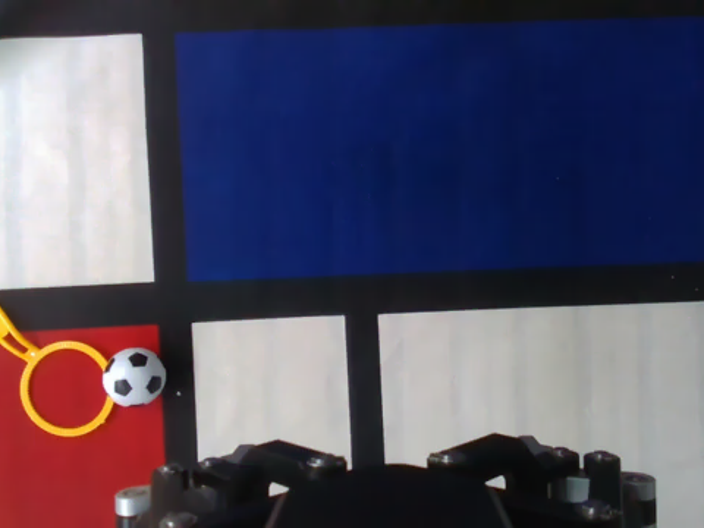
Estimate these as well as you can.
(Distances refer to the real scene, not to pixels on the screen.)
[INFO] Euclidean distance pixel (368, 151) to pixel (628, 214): 17.0cm
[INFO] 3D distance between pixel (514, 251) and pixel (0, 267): 32.3cm
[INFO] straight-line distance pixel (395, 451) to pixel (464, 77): 24.1cm
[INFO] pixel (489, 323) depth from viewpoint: 41.7cm
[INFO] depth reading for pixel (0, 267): 43.4cm
